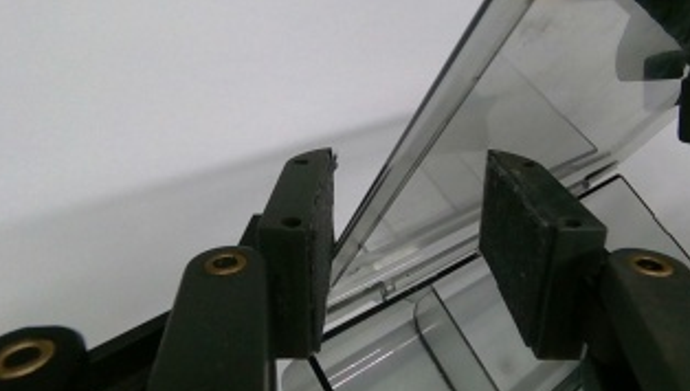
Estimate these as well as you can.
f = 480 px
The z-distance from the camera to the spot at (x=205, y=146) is 0.21 metres.
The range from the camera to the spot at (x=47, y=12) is 0.22 metres.
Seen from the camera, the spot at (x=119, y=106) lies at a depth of 0.21 metres.
